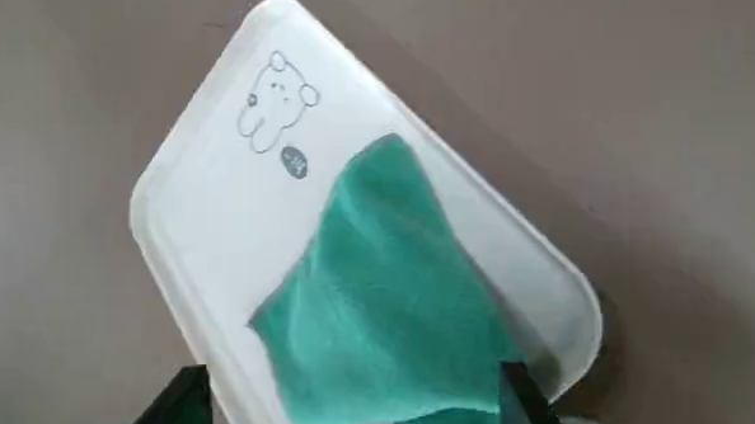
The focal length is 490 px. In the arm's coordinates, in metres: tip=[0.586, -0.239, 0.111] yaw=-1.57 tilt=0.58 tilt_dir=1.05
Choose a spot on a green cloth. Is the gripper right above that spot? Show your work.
Green cloth: at (380, 330)
Going straight down, the gripper lands at: (444, 340)
Offset right in the picture ≈ -0.031 m
Offset up in the picture ≈ 0.002 m
Picture right, in the arm's axes = (cos(yaw), sin(yaw)) = (cos(-1.57), sin(-1.57)) = (0.001, -1.000)
Picture up, in the arm's axes = (-sin(yaw), cos(yaw)) = (1.000, 0.001)
Move = offset right × picture right + offset up × picture up = -0.031 × (0.001, -1.000) + 0.002 × (1.000, 0.001) = (0.002, 0.031) m
Goal = tip + move = (0.586, -0.239) + (0.002, 0.031) = (0.588, -0.208) m
Distance to move = √(0.002² + 0.031²) = 0.031 m
Lined up (within 0.02 m)? 0.031 ≥ 0.02, so no
